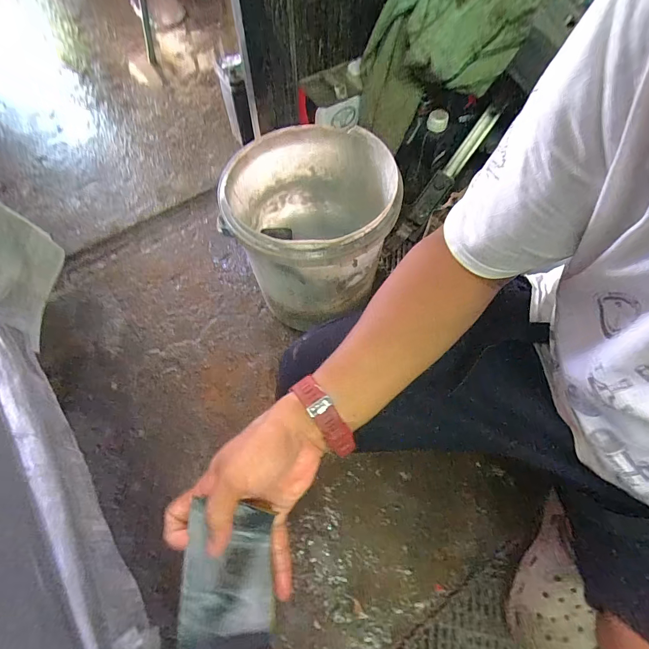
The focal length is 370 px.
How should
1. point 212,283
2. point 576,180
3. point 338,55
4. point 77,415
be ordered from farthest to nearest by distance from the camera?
1. point 338,55
2. point 212,283
3. point 77,415
4. point 576,180

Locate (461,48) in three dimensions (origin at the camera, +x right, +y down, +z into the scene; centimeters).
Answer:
(23.3, -46.9, 62.7)

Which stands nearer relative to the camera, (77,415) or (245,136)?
(77,415)

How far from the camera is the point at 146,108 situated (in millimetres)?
1021

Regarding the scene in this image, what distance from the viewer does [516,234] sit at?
0.278m

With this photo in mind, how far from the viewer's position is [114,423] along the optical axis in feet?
2.327

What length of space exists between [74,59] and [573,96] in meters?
1.316

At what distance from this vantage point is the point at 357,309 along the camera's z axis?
29.29 inches

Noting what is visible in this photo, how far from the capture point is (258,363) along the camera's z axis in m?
0.771

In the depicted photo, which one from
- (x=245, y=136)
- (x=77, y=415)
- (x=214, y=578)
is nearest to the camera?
(x=214, y=578)

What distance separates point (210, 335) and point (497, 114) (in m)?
0.757

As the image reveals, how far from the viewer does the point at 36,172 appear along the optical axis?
921 millimetres

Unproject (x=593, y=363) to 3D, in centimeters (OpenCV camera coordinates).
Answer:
(21.2, 3.0, 29.1)

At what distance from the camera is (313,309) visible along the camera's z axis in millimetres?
694

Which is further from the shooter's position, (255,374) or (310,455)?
(255,374)

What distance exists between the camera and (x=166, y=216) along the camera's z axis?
903 mm

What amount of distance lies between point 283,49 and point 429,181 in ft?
1.314

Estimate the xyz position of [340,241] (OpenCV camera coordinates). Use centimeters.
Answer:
(2.2, -11.7, 52.2)

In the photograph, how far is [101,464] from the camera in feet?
2.212

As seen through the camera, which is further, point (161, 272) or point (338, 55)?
point (338, 55)

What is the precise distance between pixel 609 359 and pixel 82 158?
3.748 feet

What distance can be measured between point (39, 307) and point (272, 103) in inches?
26.56

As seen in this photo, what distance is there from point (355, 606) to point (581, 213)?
2.084 ft
